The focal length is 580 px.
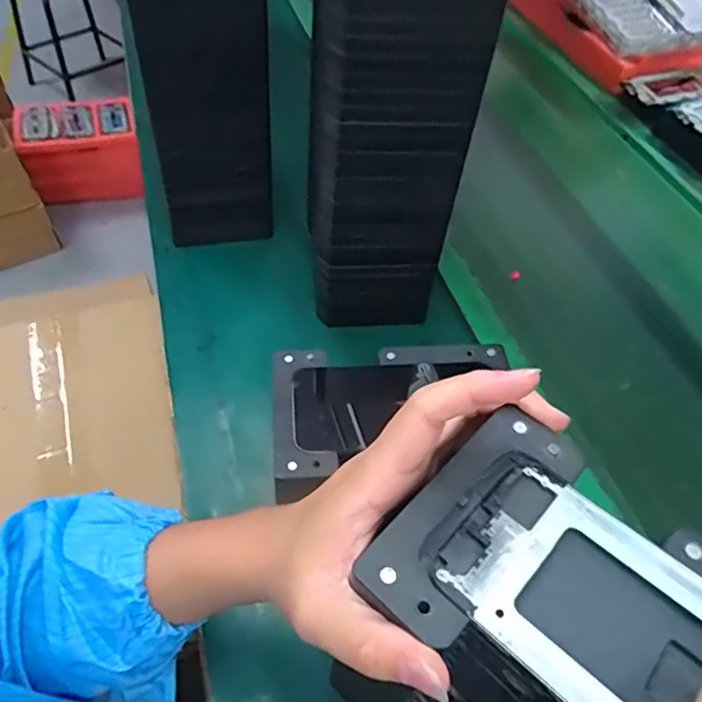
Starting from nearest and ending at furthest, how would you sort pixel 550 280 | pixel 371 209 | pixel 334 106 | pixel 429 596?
pixel 429 596
pixel 334 106
pixel 371 209
pixel 550 280

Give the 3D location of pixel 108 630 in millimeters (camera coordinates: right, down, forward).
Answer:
(-129, 148, 302)

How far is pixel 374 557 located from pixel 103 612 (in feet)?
0.555

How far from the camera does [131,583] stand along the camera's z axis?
0.300 metres

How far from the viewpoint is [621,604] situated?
0.742 feet

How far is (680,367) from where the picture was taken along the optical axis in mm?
622

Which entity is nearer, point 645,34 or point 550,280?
point 550,280

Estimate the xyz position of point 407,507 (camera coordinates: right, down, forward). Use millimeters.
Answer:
(23, 64, 239)

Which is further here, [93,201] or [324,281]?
[93,201]

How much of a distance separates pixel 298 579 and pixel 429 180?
336 millimetres

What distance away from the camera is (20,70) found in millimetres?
2369

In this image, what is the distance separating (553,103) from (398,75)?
2.111ft

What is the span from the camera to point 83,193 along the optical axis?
180.3 cm

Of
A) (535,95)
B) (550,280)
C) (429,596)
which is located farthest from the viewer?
(535,95)

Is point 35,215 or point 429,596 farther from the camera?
point 35,215

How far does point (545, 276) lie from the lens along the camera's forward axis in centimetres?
68.2

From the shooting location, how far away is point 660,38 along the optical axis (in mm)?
855

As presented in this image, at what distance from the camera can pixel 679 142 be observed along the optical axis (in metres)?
0.864

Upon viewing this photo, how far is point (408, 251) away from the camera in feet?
1.731

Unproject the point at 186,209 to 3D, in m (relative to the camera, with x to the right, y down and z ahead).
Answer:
(-0.179, -0.154, 0.627)

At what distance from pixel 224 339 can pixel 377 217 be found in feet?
0.817

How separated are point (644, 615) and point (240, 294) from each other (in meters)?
0.518

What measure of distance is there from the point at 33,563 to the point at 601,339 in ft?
1.843
